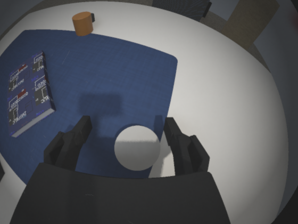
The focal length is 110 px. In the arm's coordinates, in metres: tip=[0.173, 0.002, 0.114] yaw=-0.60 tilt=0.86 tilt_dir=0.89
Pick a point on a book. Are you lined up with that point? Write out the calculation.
Book: pixel (29, 95)
Where the gripper would land if lowered straight down: (126, 127)
Offset right in the image ≈ -0.187 m
Offset up in the image ≈ 0.034 m
Image right, in the arm's axes = (cos(yaw), sin(yaw)) = (cos(-0.60), sin(-0.60)) = (0.825, -0.565)
Image up, in the arm's axes = (-sin(yaw), cos(yaw)) = (0.565, 0.825)
Move = offset right * image right + offset up * image up = -0.187 * (0.825, -0.565) + 0.034 * (0.565, 0.825) = (-0.135, 0.134) m
Goal = tip + move = (0.173, 0.002) + (-0.135, 0.134) = (0.038, 0.136) m
Length of the move = sqrt((-0.135)^2 + 0.134^2) = 0.190 m
Lined up (within 0.02 m)? 0.190 >= 0.02, so no
